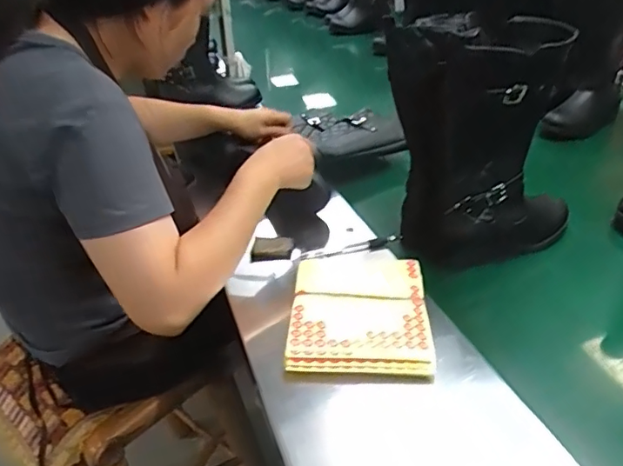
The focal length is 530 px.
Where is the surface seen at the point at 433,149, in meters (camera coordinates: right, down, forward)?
(0.167, -0.115, 0.731)

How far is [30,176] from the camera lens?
585 mm

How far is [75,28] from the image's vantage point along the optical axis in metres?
0.580

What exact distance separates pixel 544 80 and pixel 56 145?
1.874ft

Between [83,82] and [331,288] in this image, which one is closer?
[83,82]

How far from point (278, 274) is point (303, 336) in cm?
30.7

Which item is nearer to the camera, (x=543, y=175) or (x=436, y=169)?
(x=436, y=169)

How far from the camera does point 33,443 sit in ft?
2.834

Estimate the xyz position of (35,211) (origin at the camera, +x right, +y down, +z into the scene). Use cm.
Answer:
(-30.4, -2.3, 58.7)

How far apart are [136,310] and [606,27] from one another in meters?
1.071

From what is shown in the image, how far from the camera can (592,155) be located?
1.249 metres

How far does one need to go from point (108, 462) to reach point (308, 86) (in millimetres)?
2345

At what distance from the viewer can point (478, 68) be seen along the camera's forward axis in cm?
65.6

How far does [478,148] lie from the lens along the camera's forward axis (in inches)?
28.23

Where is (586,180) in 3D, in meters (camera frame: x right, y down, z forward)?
(0.621, -0.119, 1.204)

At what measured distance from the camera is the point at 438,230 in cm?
76.1

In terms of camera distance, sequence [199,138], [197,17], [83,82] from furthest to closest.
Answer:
[199,138] → [197,17] → [83,82]

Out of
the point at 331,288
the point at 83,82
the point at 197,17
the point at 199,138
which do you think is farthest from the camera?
the point at 199,138

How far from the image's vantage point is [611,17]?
42.96 inches

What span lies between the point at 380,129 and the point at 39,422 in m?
0.807

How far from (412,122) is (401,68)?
0.074 m

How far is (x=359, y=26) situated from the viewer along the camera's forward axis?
7.652 ft

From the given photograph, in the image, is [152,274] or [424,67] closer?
[152,274]
